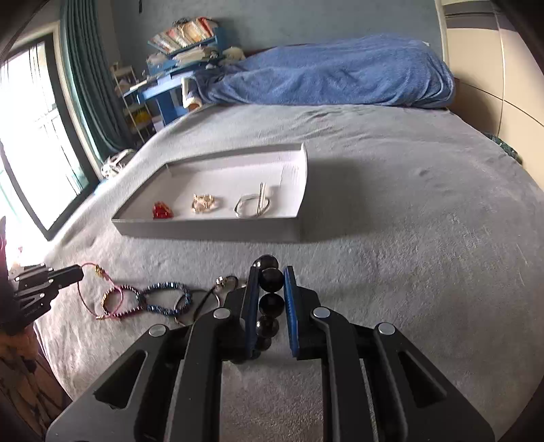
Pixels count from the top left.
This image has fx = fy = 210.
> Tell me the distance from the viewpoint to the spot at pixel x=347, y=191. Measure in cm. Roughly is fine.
28 cm from the camera.
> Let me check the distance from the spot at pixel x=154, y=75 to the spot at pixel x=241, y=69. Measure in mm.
Close to 811 mm.
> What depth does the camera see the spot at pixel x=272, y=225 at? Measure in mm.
Its depth is about 210 mm.
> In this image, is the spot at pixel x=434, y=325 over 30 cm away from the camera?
no
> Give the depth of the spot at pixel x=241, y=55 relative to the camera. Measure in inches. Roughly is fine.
Close to 50 in.
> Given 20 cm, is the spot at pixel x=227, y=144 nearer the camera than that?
no
